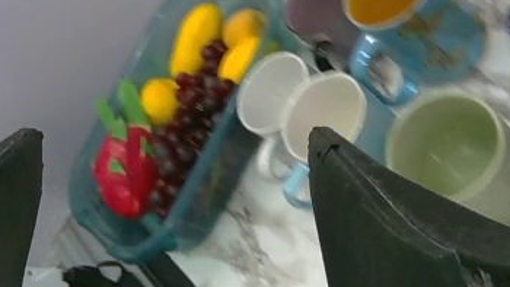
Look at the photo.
Q: Looking down the gripper's axis, how far ahead of the tips is the mug at pixel column 450, row 144 (centimetres)?
A: Around 16.9 cm
Q: Relative to where the hand is now, is the mug at pixel column 450, row 144 left or right?
A: Right
